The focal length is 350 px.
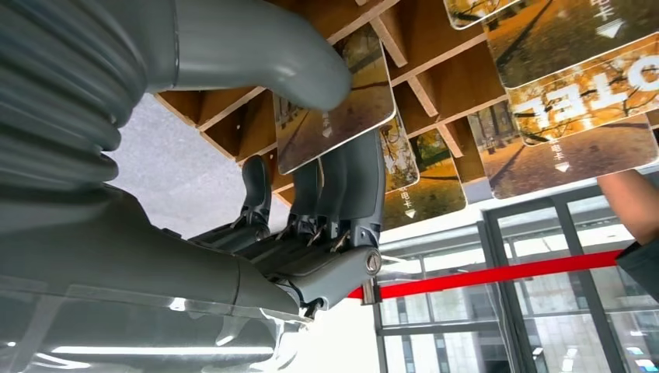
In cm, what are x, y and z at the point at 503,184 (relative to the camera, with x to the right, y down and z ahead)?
(7.4, 0.0, 14.9)

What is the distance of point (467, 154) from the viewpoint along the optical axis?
16.1 centimetres

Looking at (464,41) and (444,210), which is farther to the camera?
(444,210)

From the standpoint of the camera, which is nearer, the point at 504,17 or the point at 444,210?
the point at 504,17

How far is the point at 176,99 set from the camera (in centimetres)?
16.5

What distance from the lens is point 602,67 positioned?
0.361 feet

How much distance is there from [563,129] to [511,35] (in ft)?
0.123

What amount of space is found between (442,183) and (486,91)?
4.7 centimetres

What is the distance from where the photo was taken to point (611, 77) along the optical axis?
0.358 ft

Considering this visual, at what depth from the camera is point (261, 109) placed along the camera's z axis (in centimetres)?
18.6

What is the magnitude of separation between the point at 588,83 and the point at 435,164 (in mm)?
67

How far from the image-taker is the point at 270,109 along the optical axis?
0.596 feet

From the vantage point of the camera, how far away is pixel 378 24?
117 millimetres

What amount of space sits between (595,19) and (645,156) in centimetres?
6.4

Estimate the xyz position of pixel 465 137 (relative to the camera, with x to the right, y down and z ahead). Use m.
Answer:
(0.063, -0.022, 0.161)

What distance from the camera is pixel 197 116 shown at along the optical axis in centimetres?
17.2

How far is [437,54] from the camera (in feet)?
0.400

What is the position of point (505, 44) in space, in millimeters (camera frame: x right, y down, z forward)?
(53, -43, 105)

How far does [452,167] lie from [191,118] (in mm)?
127

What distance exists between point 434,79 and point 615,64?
2.34 inches
